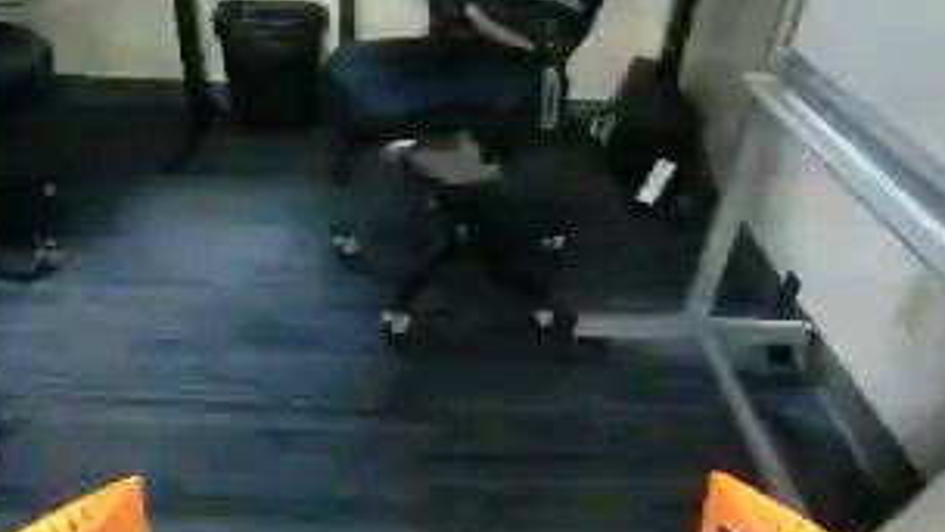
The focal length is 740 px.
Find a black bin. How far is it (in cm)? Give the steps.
Pixel: (271, 63)
Edges: (270, 1), (270, 129)
Apparent size = 129 - 1 = 128 px
Actual size ≈ 40.8 cm
Distance = focal length · actual size / apparent size = 740 · 40.8 / 128 = 235.9 cm
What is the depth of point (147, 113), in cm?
269.1
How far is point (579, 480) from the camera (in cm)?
139.7
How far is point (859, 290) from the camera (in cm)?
150.3
